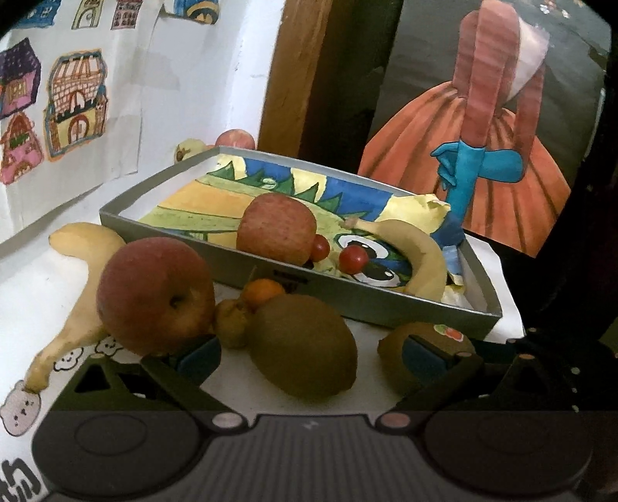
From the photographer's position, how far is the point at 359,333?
0.667 ft

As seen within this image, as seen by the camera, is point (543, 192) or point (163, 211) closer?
point (163, 211)

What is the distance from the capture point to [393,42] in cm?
48.0

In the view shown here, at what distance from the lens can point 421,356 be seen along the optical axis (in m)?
0.114

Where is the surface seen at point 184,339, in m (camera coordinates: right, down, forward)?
(-0.066, 0.037, 0.135)

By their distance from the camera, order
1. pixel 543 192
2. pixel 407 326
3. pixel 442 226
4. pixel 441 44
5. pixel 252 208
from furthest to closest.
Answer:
pixel 543 192
pixel 441 44
pixel 442 226
pixel 252 208
pixel 407 326

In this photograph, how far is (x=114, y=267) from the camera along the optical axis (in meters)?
0.118

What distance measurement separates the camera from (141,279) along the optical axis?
0.119m

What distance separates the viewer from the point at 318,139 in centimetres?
56.7

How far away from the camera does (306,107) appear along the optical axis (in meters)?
0.430

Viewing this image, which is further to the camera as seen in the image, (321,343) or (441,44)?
(441,44)

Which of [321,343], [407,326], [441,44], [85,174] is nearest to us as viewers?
[321,343]

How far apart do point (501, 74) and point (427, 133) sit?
0.262 metres

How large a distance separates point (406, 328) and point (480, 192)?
63.1cm

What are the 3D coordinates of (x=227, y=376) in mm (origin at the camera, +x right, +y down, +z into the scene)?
(-49, 64, 155)

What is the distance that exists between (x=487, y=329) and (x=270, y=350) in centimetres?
17.2

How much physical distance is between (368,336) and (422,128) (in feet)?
1.897

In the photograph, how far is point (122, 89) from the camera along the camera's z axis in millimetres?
215

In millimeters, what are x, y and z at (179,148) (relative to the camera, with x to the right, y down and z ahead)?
(-190, -173, 354)

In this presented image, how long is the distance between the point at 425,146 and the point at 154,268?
66.1 cm

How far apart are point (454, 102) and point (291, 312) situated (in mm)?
659

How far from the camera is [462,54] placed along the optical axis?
45.0 cm

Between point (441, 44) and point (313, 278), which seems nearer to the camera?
point (313, 278)
